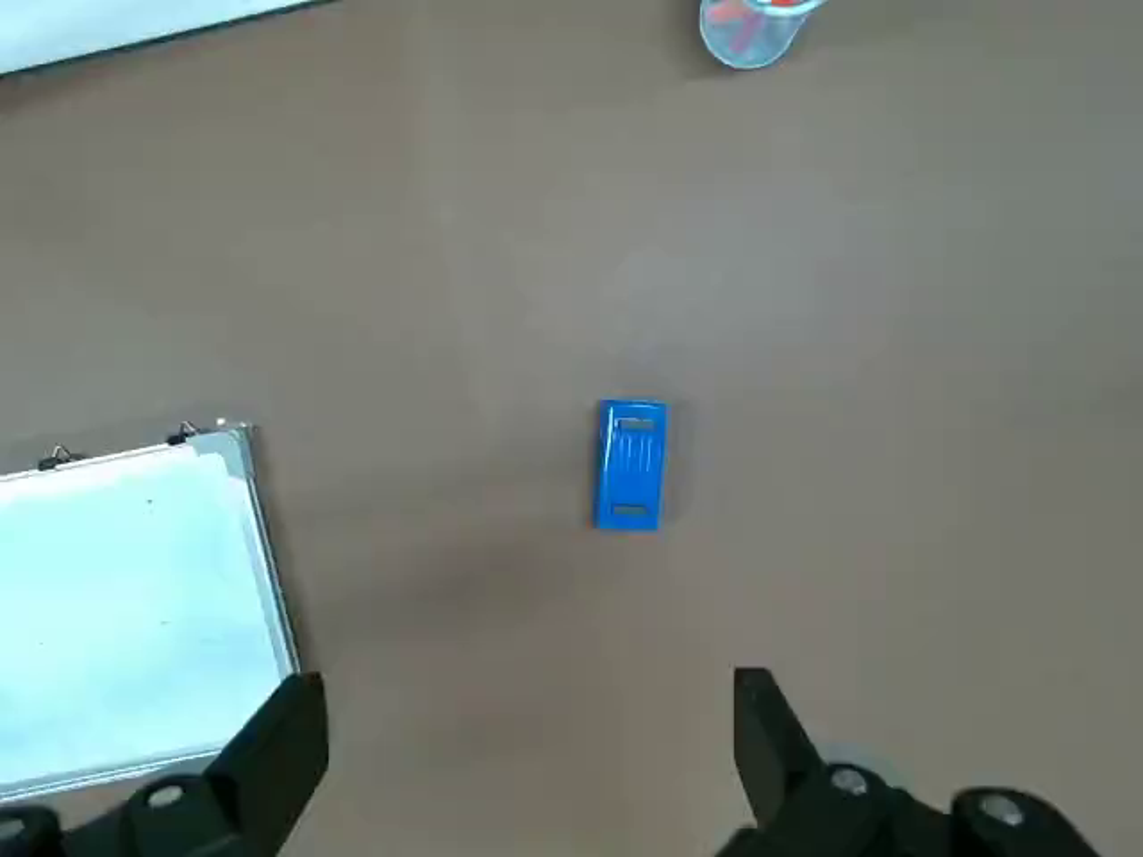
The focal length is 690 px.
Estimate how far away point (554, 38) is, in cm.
56.9
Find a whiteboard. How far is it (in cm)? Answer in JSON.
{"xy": [41, 31], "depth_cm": 55.6}
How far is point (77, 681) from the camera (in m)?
0.628
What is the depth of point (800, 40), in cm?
56.6
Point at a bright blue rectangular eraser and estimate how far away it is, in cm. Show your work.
Location: (633, 427)
Opposite edges: (626, 528), (635, 400)
Size in the image = √((635 - 626)² + (528 - 400)²) = 128 px
Real size ≈ 10.7 cm
Depth = focal length × real size / size in the image = 690 × 10.7 / 128 = 57.7 cm
